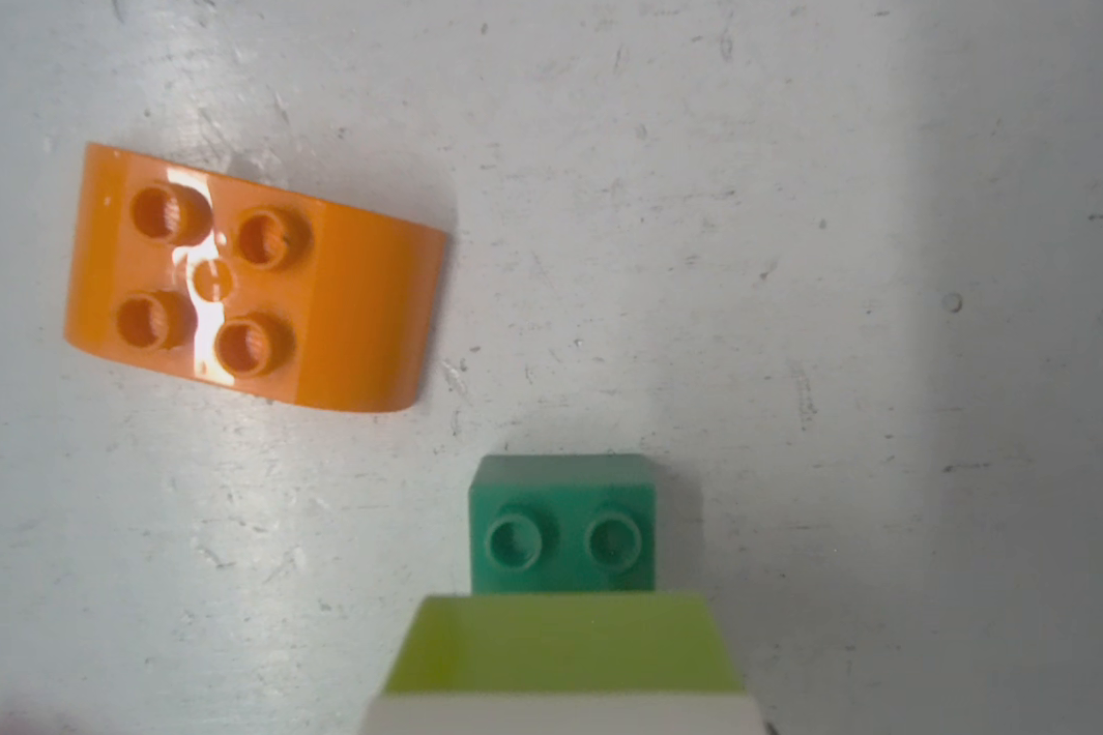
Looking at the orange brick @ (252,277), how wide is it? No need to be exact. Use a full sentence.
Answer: The true width of the orange brick @ (252,277) is 3 centimetres.
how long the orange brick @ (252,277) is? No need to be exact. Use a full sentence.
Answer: The length of the orange brick @ (252,277) is about 6 centimetres.
